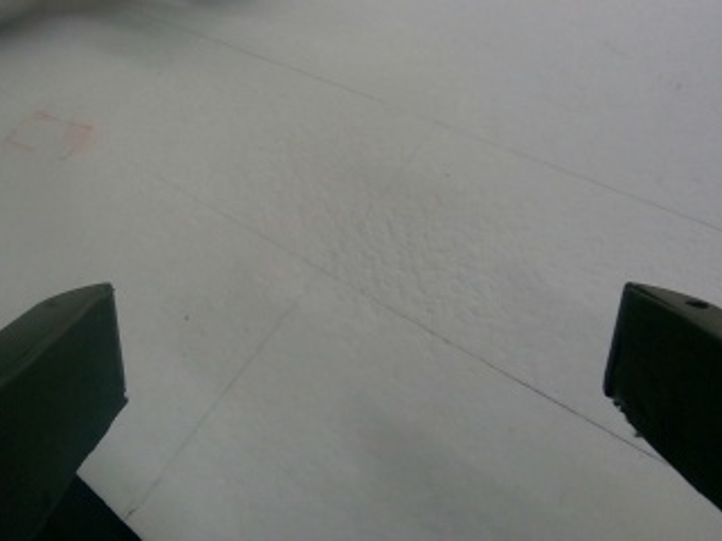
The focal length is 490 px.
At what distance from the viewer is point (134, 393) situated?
17.3 centimetres

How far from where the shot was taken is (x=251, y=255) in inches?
7.88

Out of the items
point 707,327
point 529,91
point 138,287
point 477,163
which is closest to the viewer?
point 707,327

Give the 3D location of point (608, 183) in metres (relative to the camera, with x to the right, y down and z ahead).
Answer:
(0.101, -0.036, 0.210)

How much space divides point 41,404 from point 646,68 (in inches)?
10.93

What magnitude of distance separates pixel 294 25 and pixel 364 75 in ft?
0.201

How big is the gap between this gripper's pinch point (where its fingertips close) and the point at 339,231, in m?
0.095

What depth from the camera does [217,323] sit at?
186 mm

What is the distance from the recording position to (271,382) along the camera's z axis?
0.173 metres

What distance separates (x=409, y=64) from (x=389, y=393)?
0.170m

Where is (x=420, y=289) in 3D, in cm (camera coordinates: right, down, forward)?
(2.2, 0.7, 18.9)

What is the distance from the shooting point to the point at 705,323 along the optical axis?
77 millimetres

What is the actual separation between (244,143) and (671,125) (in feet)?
0.624

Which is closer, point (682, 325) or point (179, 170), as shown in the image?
point (682, 325)

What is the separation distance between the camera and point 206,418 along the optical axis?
16.8cm

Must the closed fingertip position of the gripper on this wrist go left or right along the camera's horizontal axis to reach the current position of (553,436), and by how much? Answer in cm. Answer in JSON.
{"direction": "right", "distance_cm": 6.2}

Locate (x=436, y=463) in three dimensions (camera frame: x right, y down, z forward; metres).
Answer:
(0.024, 0.061, 0.158)

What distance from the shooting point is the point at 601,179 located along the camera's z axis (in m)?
0.211

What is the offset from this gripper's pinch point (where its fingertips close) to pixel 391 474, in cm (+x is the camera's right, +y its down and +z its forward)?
(1.1, 5.6, 4.4)

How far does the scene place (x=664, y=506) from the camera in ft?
0.493

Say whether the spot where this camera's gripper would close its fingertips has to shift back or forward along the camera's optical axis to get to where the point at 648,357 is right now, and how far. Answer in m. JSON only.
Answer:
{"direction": "back", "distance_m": 0.025}

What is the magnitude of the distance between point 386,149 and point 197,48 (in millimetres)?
135

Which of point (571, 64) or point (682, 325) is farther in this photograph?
point (571, 64)

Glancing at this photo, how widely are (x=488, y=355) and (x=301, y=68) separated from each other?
17.6 cm

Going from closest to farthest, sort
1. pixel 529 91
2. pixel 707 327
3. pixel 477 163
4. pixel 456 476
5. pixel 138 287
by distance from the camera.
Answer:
pixel 707 327, pixel 456 476, pixel 138 287, pixel 477 163, pixel 529 91

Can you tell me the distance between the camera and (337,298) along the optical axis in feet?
0.619

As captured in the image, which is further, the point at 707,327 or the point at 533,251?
the point at 533,251
